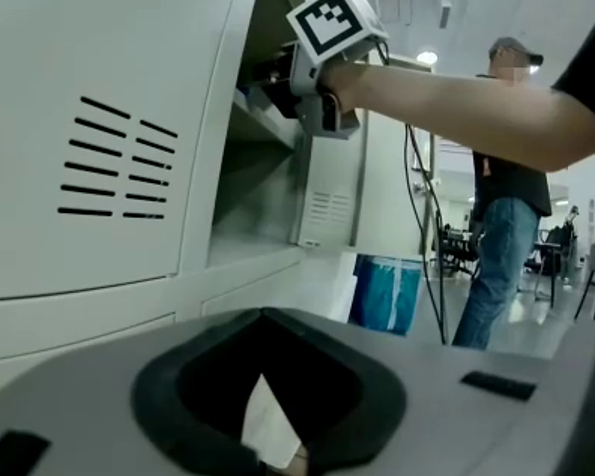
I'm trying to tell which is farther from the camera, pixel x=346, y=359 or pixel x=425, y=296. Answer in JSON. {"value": "pixel x=425, y=296"}
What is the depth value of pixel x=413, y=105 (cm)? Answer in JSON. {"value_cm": 21.0}
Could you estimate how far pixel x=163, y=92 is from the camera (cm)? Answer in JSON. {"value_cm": 10.5}
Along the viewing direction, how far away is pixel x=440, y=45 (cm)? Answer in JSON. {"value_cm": 352.3}
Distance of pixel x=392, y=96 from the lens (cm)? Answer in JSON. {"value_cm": 21.2}
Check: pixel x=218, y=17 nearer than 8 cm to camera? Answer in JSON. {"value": false}
